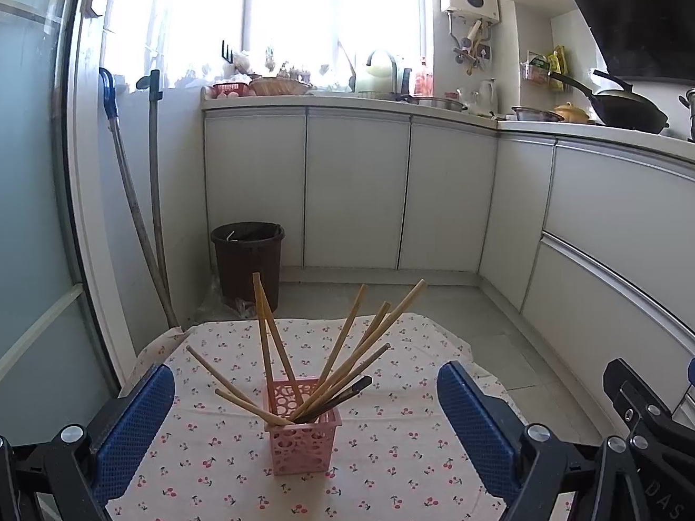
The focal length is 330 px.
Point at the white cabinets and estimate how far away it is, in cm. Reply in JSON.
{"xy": [354, 190], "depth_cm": 123.2}
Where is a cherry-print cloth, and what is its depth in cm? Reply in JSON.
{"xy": [229, 500], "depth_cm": 29.7}
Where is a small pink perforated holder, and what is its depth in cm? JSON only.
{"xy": [306, 430], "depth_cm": 29.7}
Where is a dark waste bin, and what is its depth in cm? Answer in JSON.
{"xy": [247, 263], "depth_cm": 105.3}
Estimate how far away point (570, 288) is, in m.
0.75
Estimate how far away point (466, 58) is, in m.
1.39
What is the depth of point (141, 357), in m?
0.54
